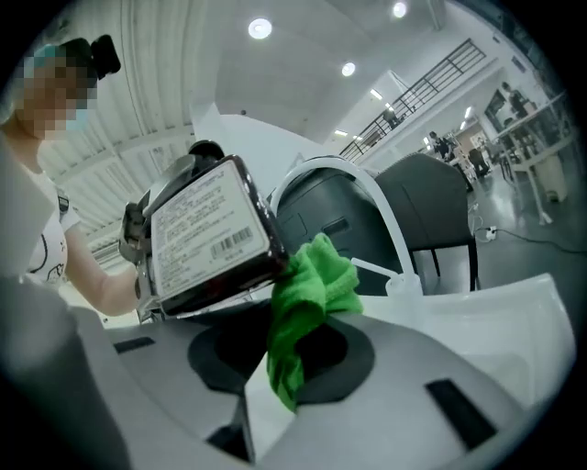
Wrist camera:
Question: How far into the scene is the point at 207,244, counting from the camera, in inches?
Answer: Its depth is about 2.2 in.

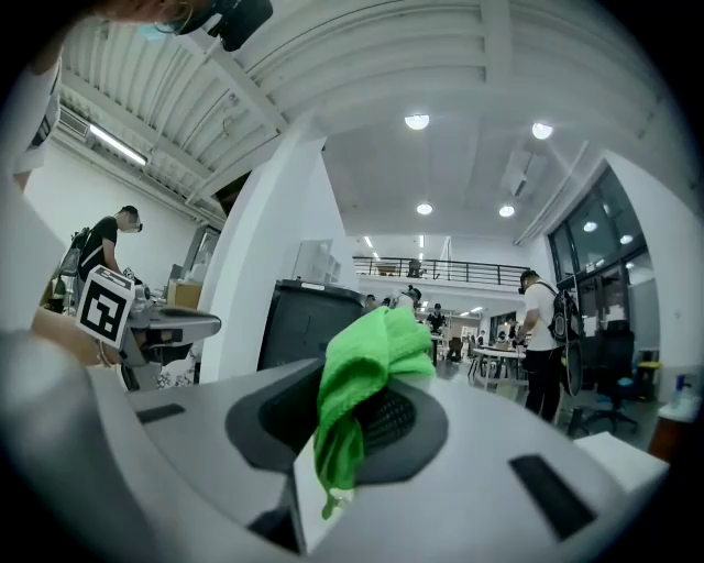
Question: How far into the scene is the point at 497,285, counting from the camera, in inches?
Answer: Its depth is about 173.1 in.

